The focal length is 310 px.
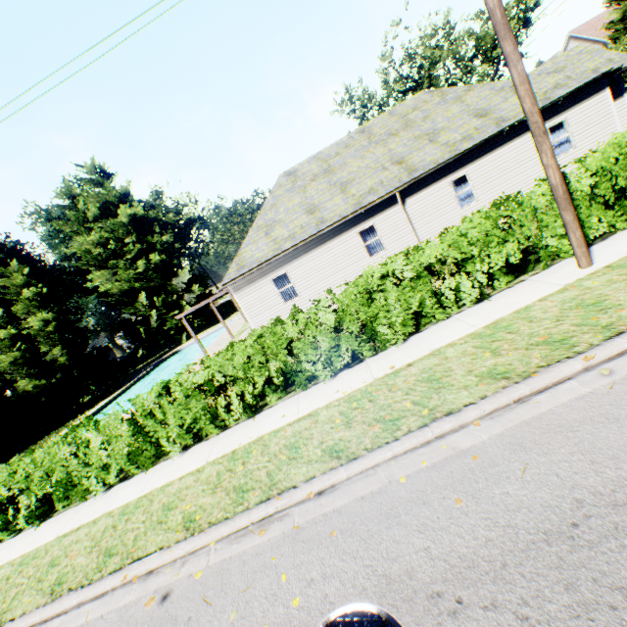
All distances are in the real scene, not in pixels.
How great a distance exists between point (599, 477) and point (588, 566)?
834 millimetres

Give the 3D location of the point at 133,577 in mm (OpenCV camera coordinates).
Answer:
(-2695, 3958, 4699)

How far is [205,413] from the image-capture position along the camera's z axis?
761 centimetres

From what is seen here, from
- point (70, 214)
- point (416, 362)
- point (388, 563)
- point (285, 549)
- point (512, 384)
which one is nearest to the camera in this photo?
point (388, 563)

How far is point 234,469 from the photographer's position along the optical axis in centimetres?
586

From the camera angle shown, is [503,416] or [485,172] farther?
[485,172]

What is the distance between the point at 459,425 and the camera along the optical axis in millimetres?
4188

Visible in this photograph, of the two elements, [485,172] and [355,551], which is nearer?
[355,551]

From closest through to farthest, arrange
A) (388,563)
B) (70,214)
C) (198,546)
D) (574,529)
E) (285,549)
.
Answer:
(574,529)
(388,563)
(285,549)
(198,546)
(70,214)

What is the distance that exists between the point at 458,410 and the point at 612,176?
7120 millimetres

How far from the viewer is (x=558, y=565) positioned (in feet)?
7.91

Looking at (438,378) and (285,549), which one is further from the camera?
(438,378)

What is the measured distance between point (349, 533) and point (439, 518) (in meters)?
1.04

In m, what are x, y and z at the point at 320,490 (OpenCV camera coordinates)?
(0.10, 2.48, 4.39)

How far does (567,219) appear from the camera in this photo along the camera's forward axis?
5918 millimetres

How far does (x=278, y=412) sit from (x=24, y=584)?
558 cm

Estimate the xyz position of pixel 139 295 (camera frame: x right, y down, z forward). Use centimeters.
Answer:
(-2229, -232, 4019)

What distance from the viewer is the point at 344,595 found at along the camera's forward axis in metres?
3.00

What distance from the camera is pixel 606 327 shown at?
14.2 ft

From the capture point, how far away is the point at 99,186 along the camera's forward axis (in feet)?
126

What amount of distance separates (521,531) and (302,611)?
2199 mm

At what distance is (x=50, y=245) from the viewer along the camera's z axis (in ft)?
190

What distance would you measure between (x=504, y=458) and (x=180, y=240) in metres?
45.3
